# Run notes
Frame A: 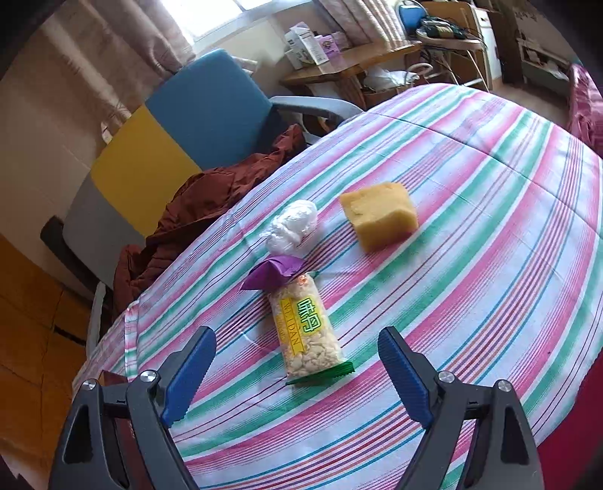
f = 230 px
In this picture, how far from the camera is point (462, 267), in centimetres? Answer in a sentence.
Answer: Point (462, 267) has a depth from the camera of 16.8 centimetres.
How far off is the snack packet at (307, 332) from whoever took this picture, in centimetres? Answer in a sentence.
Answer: From where the picture was taken, the snack packet at (307, 332) is about 19.2 centimetres away.
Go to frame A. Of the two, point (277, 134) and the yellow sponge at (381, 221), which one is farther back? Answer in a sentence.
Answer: Looking at point (277, 134) and the yellow sponge at (381, 221), the one further back is point (277, 134).
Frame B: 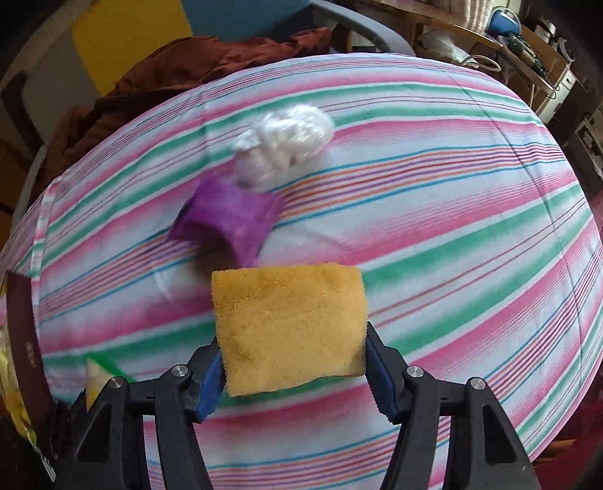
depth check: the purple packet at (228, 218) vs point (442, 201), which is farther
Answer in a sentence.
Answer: Measured from the camera, the farther of the purple packet at (228, 218) and point (442, 201) is point (442, 201).
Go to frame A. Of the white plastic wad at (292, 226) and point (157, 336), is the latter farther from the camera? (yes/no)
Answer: Yes.
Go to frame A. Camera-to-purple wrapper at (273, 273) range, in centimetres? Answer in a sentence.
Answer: The picture puts the purple wrapper at (273, 273) at a depth of 23.0 centimetres.
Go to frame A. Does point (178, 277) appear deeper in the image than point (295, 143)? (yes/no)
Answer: No.
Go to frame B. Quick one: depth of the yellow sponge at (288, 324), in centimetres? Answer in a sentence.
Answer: In camera coordinates, the yellow sponge at (288, 324) has a depth of 9.7 centimetres.
